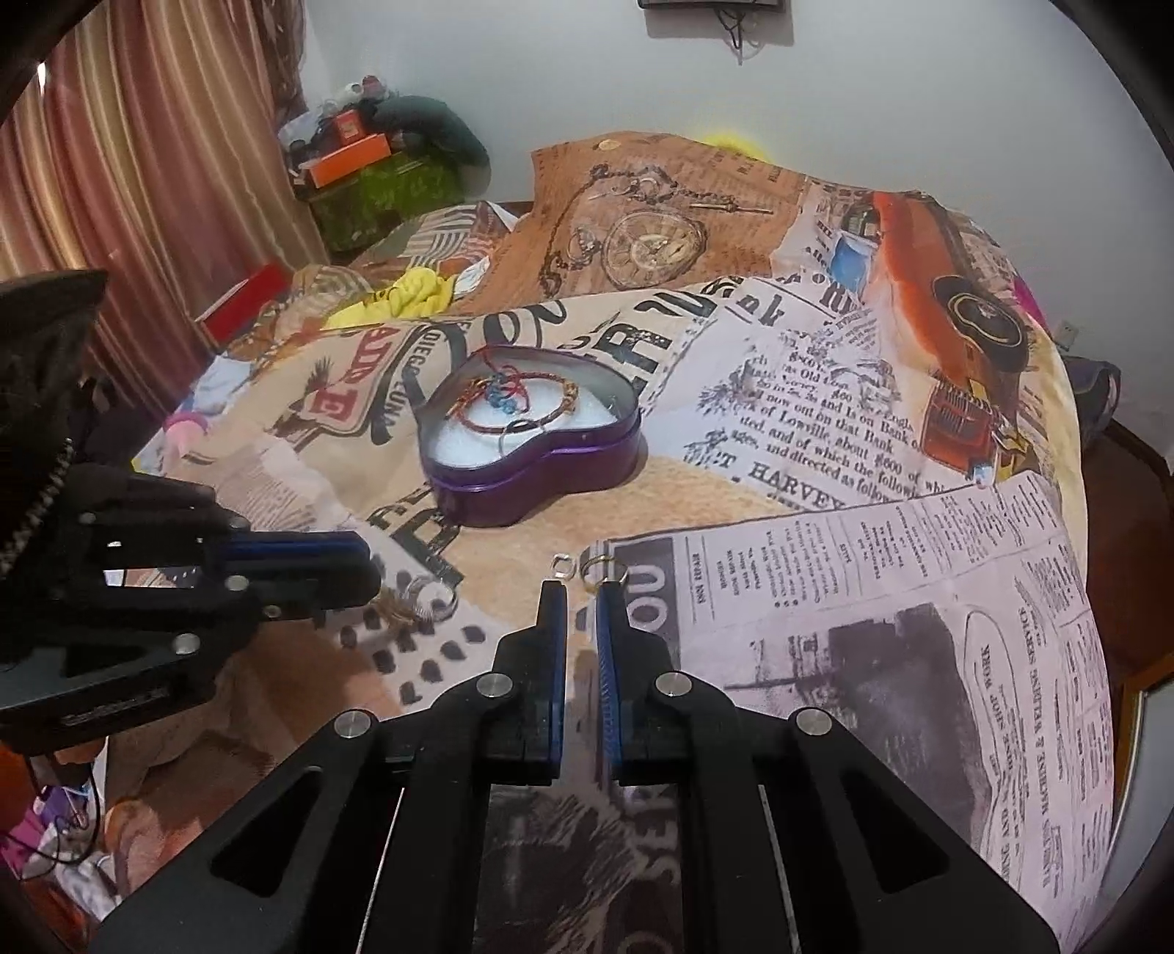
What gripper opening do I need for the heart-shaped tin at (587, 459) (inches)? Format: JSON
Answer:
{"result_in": 4.0}
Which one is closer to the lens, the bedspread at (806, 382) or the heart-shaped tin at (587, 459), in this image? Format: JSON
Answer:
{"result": "heart-shaped tin"}
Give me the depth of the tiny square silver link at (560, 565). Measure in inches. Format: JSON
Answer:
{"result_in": 7.2}
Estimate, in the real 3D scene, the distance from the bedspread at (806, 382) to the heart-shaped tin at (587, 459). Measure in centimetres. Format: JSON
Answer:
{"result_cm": 13.9}
